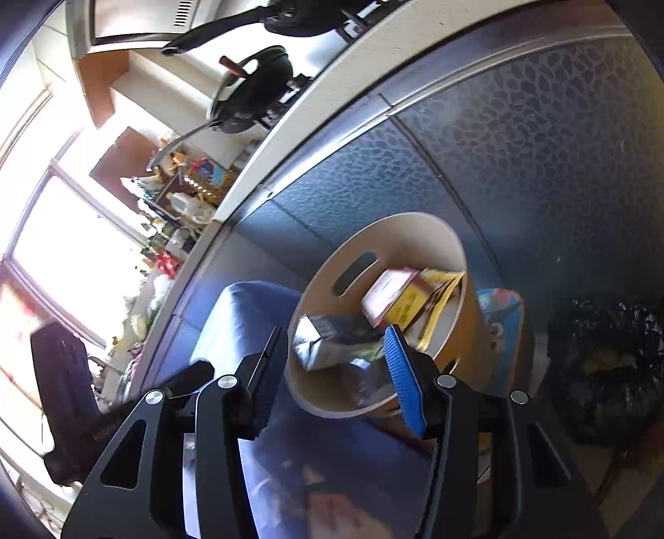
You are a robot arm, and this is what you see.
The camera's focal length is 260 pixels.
The actual distance between the spot at pixel 294,173 and the spot at pixel 125,188 is close to 1.33 m.
Between the spot at pixel 374,301 and the spot at pixel 125,188, the one that lies farther from the camera is the spot at pixel 125,188.
The depth at the spot at pixel 287,456 is 0.16 m.
Comparing how far the spot at pixel 313,242 and the spot at pixel 145,290 are from the camera, the nearer is the spot at pixel 313,242.
Going straight from the spot at pixel 145,290 to the spot at pixel 200,231 covers 0.47 m.
Seen from the camera, the spot at pixel 200,231 lies at a depth of 1.04 m.
